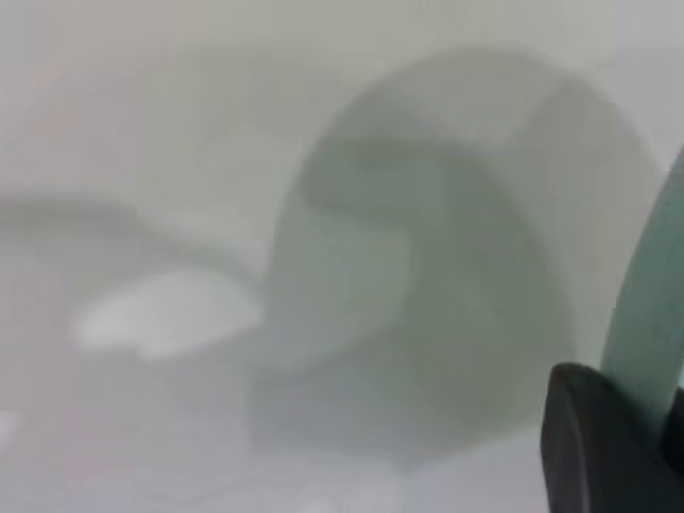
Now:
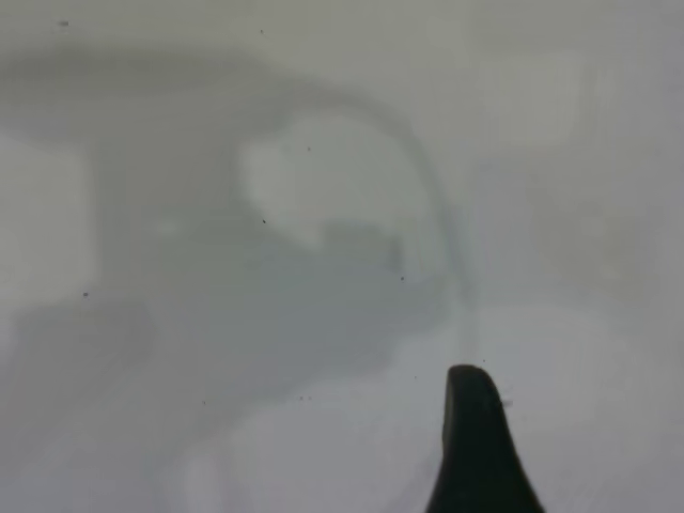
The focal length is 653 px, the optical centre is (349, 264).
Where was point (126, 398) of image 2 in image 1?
out of view
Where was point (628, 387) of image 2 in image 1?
out of view
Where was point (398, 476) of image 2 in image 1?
out of view
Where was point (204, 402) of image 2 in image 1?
out of view
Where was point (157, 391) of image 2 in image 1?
out of view
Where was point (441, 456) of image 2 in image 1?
on the gripper
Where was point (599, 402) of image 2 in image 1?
out of view
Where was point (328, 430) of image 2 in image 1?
out of view
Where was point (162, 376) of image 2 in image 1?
out of view
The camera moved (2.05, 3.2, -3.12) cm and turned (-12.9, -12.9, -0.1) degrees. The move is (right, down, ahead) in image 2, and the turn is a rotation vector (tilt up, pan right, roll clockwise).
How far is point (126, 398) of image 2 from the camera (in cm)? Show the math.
In image 1: out of view, so can't triangulate
Depth by eye ≈ 23.1 cm
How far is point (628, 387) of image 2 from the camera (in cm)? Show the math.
In image 1: out of view, so can't triangulate
Depth by eye ≈ 28.9 cm
